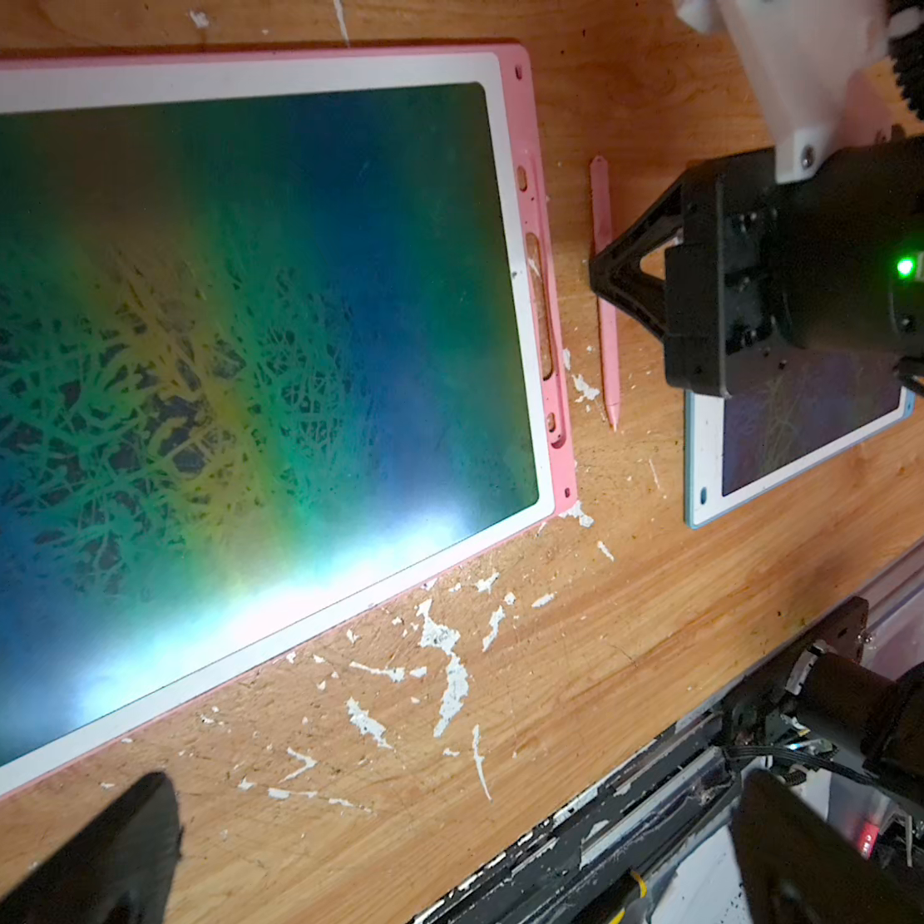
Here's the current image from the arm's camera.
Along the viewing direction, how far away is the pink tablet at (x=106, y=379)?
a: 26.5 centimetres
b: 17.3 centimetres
b
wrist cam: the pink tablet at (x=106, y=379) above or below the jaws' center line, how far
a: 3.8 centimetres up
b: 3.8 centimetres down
a
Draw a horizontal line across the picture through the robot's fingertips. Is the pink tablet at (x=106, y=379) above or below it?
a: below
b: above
b
